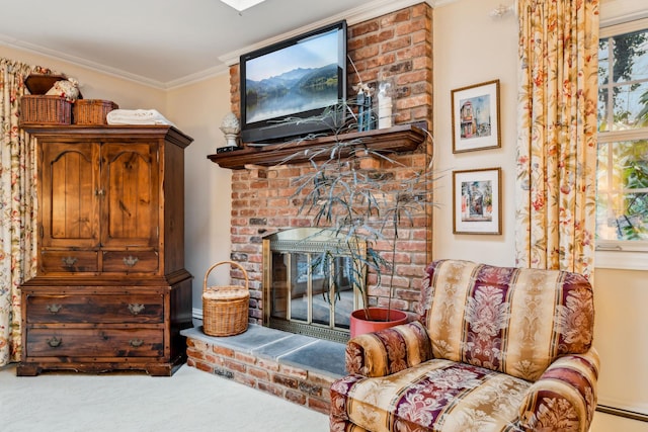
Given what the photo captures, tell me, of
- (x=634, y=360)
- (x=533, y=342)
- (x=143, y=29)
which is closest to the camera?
(x=533, y=342)

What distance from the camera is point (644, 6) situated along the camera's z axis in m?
1.84

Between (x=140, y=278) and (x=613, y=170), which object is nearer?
(x=613, y=170)

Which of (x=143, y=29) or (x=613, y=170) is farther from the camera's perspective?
(x=143, y=29)

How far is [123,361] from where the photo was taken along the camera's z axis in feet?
8.86

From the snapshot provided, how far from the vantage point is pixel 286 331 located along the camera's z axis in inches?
116

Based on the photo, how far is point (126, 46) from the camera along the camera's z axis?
10.0 ft

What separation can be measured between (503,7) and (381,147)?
3.32 ft

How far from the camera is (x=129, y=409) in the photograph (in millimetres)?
2203

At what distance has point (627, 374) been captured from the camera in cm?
188

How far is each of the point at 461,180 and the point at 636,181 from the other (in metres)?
0.86

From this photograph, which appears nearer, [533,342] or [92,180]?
[533,342]

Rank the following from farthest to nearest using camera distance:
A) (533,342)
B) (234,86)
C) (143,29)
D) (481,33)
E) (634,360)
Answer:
(234,86)
(143,29)
(481,33)
(634,360)
(533,342)

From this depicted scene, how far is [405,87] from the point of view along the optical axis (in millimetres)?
2396

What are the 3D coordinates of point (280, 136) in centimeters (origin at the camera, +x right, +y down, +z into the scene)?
(-32, -59, 281)

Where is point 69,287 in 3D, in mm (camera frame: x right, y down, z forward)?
(-1824, 515, 2709)

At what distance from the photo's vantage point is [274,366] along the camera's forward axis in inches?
93.0

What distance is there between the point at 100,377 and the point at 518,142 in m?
3.08

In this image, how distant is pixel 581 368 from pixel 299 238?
1.92 m

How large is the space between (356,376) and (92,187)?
2384mm

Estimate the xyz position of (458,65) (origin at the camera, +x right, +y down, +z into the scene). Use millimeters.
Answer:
(818, -920, 2307)

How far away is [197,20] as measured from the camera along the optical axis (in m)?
2.64

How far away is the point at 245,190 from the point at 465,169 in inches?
70.0
